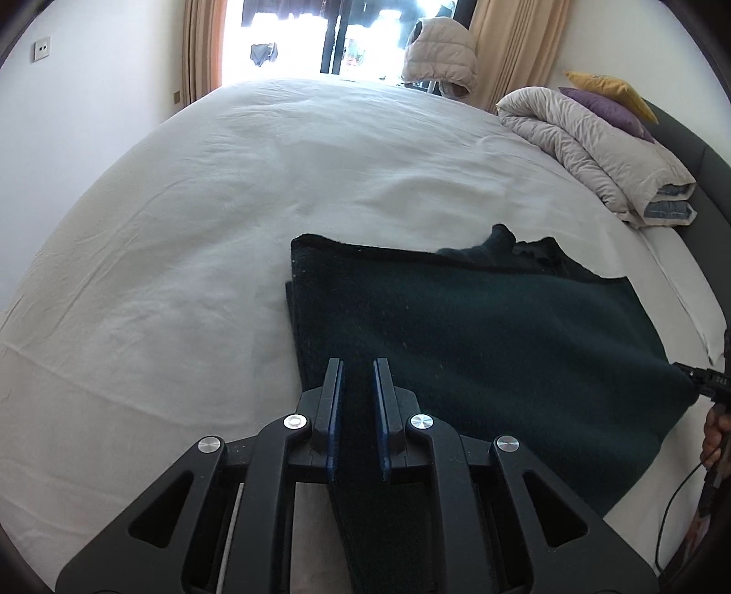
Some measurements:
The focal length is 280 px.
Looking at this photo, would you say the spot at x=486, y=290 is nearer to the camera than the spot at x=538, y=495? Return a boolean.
false

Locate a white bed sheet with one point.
x=183, y=274

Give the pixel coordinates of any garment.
x=480, y=329

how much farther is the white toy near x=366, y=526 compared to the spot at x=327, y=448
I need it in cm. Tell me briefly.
I don't see any white toy in this image.

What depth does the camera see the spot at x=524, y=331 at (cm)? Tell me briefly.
The spot at x=524, y=331 sits 18.7cm from the camera.

